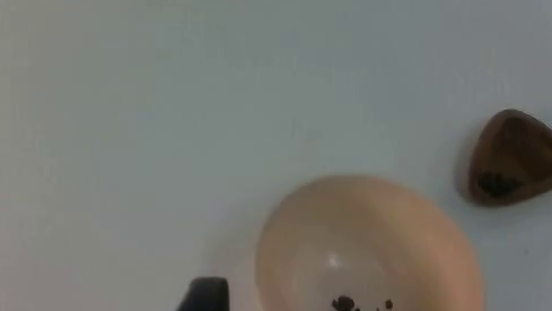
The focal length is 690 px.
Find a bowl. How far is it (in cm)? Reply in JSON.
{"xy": [369, 277], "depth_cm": 49.5}
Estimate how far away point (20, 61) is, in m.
0.581
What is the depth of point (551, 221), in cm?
54.5
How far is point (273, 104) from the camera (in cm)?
58.4
